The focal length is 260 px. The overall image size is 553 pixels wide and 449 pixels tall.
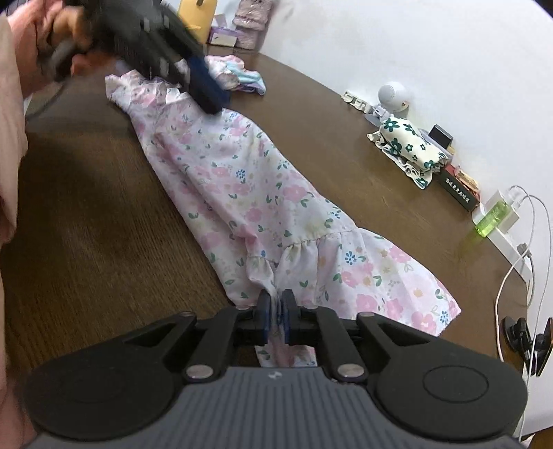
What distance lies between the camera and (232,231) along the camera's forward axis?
18.3 cm

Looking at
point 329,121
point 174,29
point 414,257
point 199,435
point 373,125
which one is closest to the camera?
point 199,435

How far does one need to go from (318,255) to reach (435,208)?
0.352m

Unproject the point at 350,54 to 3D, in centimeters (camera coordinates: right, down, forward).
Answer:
(22.5, -55.1, 62.4)

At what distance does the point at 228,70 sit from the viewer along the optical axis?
1.313 ft

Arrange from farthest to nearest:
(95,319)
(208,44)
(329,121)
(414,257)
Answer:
(208,44) > (329,121) > (414,257) > (95,319)

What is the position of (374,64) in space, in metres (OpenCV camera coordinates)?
(0.281, -0.489, 0.583)

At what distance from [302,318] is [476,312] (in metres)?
0.301

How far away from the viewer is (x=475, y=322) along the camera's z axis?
0.777 feet

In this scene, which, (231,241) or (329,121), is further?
(329,121)

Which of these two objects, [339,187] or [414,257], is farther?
[339,187]

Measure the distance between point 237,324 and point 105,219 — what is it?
0.528ft

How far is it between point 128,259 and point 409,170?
0.464 m

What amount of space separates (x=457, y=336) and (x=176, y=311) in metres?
0.273

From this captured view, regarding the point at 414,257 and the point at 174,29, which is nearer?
the point at 174,29

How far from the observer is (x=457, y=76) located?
42.9cm

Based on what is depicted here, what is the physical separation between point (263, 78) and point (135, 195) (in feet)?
1.677

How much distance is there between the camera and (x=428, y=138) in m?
0.484

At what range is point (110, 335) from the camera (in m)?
0.128

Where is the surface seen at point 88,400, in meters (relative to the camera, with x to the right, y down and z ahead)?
(-0.040, 0.035, 0.035)

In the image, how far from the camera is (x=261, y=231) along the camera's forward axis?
0.181 meters

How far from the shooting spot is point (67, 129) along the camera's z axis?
0.773 feet

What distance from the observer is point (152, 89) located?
297mm
